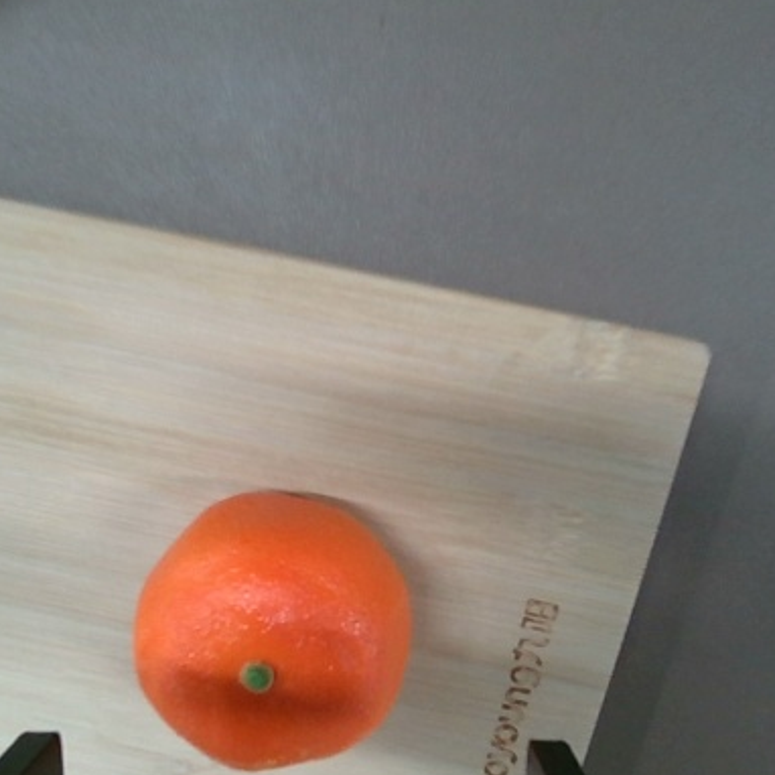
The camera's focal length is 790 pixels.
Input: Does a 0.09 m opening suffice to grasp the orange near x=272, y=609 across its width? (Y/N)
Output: Y
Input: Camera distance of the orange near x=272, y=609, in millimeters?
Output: approximately 191 mm
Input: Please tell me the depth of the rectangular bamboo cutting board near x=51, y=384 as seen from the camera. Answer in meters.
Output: approximately 0.237 m
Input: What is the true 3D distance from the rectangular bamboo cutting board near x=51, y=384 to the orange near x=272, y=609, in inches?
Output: approximately 4.1 in
